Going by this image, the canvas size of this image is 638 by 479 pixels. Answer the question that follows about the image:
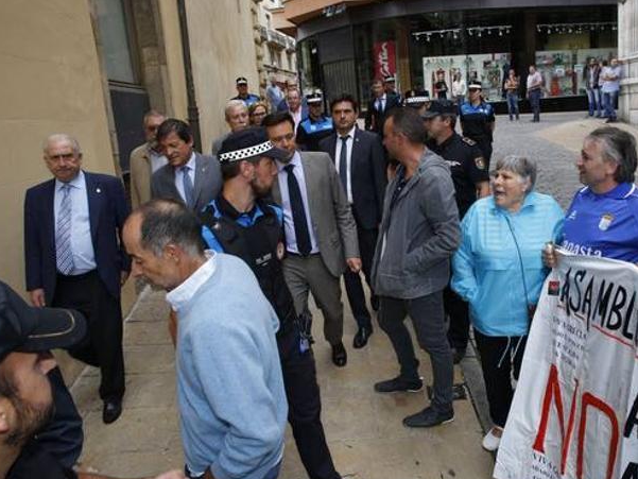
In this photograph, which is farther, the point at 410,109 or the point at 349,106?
the point at 349,106

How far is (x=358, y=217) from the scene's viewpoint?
16.7 ft

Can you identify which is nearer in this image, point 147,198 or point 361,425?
point 361,425

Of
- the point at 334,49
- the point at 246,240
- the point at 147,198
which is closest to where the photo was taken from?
the point at 246,240

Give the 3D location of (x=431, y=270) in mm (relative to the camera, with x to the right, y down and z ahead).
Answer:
(695, 190, 3401)

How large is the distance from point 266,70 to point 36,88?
66.5 ft

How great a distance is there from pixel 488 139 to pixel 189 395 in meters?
6.95

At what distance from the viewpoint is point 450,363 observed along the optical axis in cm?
356

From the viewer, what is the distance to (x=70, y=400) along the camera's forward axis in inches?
82.3

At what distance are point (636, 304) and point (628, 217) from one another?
0.78 m

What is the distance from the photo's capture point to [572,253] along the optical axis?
9.10 feet

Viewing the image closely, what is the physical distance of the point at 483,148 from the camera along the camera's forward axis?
25.1ft

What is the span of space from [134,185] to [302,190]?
203 cm

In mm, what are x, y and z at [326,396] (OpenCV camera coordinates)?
(62, 1190, 4246)

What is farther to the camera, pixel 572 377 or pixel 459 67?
pixel 459 67

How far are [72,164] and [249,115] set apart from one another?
3.87 metres

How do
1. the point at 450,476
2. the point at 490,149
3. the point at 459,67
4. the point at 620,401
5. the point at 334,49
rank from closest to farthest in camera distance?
the point at 620,401
the point at 450,476
the point at 490,149
the point at 459,67
the point at 334,49

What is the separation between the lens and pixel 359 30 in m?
26.8

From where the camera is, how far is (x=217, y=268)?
201 cm

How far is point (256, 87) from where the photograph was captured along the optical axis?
19.1 metres

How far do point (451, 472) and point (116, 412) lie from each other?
2.48 metres

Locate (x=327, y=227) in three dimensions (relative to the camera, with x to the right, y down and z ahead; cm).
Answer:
(7, -9, 414)

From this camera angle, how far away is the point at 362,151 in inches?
204
